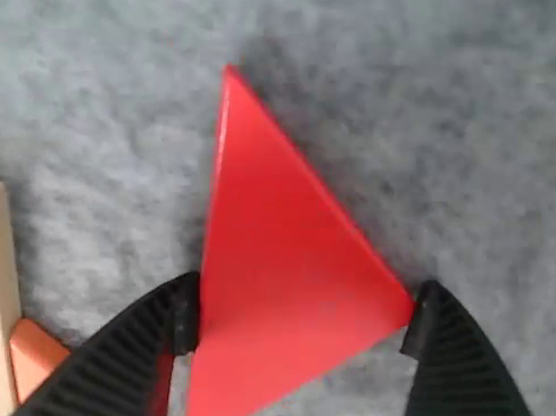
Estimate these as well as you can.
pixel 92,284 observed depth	4.7 inches
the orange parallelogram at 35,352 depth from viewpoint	4.7 inches
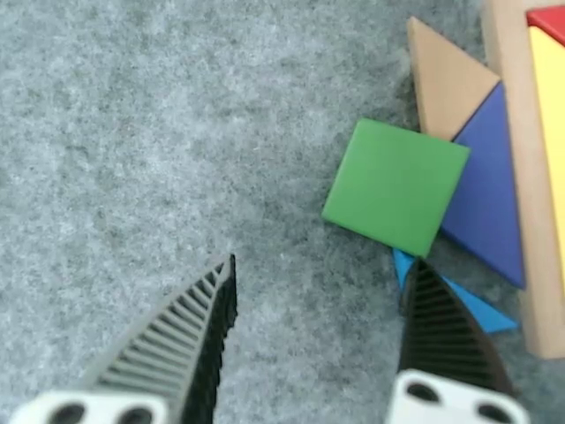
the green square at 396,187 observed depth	4.8 inches
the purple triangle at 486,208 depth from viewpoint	5.0 inches
